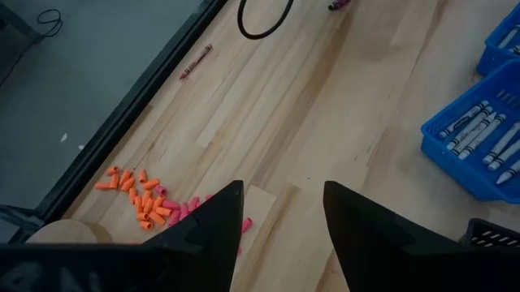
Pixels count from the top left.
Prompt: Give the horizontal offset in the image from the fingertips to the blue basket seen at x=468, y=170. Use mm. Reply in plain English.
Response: Probably 215 millimeters to the right.

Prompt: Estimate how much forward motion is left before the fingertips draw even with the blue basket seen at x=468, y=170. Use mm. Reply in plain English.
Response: The blue basket seen at x=468, y=170 is 163 millimeters ahead.

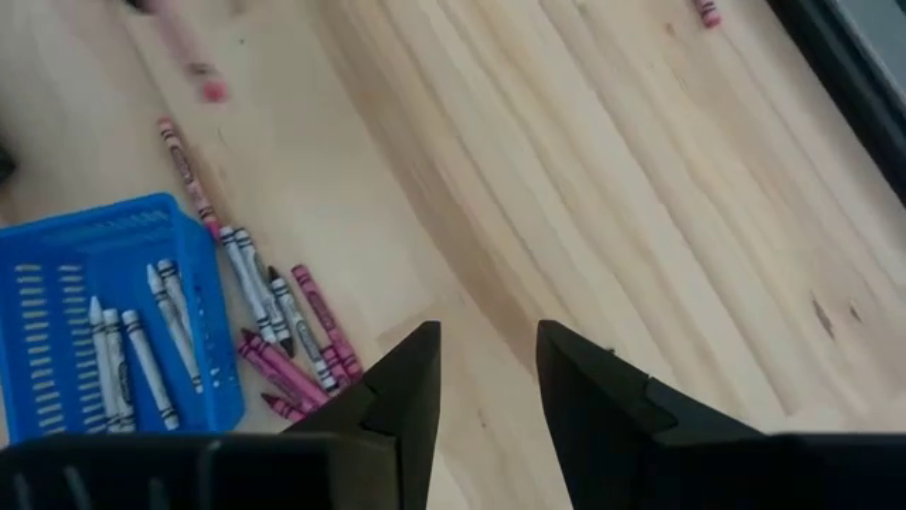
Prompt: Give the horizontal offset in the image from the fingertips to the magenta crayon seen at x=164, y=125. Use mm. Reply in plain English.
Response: Probably 207 millimeters to the left.

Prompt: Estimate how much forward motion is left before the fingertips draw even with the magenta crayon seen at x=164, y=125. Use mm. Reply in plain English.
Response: The magenta crayon seen at x=164, y=125 is 231 millimeters ahead.

